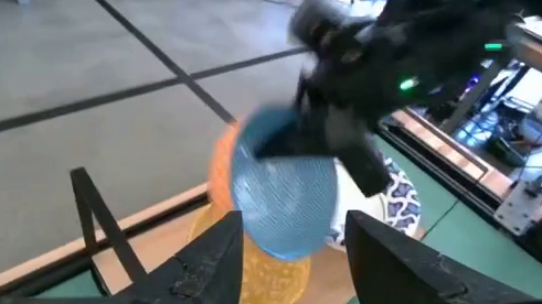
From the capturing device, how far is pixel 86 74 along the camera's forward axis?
203.5 centimetres

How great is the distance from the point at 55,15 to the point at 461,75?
9.396 ft

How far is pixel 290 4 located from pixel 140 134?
270.0 centimetres

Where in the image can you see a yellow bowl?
(265, 283)

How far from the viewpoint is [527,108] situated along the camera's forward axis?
2.64 metres

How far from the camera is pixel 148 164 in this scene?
164.3 cm

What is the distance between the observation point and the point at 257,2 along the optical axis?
3638 mm

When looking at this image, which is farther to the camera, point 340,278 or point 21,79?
point 21,79

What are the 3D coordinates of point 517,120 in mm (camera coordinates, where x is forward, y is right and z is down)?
(2592, 1764, -223)

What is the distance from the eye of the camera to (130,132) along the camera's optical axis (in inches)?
69.82

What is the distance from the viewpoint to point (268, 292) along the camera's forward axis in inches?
14.13

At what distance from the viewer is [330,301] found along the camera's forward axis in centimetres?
41.3

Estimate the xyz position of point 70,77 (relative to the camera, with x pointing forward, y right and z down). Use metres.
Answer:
(1.978, -1.125, -0.416)

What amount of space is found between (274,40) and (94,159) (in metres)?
1.96

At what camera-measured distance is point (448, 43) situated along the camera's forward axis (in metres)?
0.24

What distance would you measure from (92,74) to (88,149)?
645 mm

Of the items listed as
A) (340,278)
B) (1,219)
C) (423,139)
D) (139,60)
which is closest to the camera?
(340,278)

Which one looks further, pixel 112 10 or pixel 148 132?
pixel 112 10
